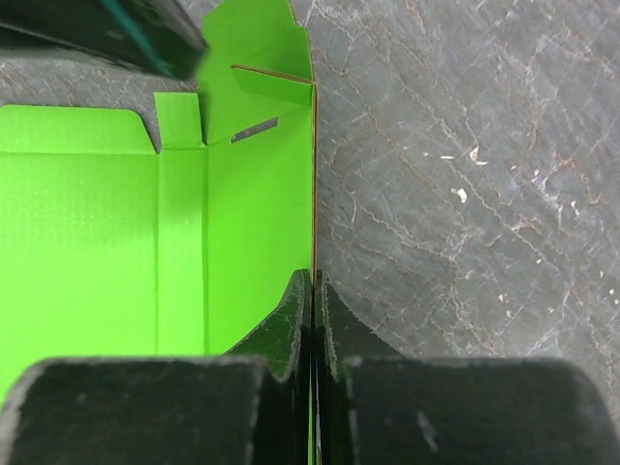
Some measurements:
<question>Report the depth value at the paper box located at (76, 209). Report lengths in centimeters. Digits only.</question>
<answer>20.0</answer>
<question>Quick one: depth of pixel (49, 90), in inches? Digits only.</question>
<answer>7.9</answer>
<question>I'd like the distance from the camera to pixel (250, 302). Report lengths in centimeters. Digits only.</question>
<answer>18.9</answer>
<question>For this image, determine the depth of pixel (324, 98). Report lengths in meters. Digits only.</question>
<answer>0.223</answer>
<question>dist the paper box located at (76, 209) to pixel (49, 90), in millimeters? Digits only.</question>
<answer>59</answer>
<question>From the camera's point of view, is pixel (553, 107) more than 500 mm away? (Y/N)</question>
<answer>N</answer>
